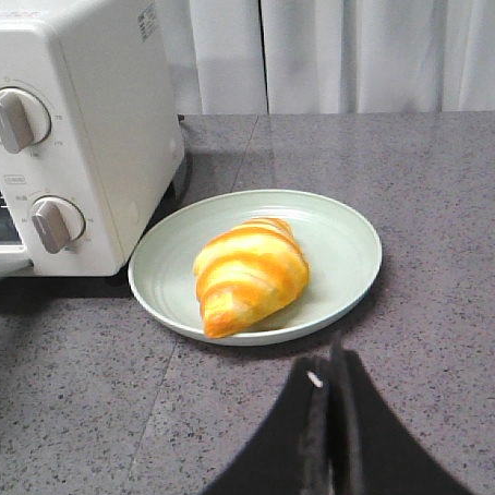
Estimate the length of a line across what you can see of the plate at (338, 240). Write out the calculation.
True span: about 18.8 cm
Edge pixels: (129, 267), (378, 267)
Span in pixels = 378 - 129 = 249 px
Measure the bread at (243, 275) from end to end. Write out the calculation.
True span: about 7.8 cm
Edge pixels: (198, 298), (299, 247)
Span in pixels = sqrt((299 - 198)^2 + (298 - 247)^2) = 113 px
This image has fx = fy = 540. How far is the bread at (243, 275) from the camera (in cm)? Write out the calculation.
Distance from the camera = focal length * true span / span in pixels = 540 * 7.8 / 113 = 37.3 cm
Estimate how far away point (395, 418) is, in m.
0.086
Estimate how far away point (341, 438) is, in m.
0.086
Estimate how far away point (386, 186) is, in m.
0.561
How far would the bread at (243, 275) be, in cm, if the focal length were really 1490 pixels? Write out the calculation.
Distance from the camera = focal length * true span / span in pixels = 1490 * 7.8 / 113 = 102.8 cm
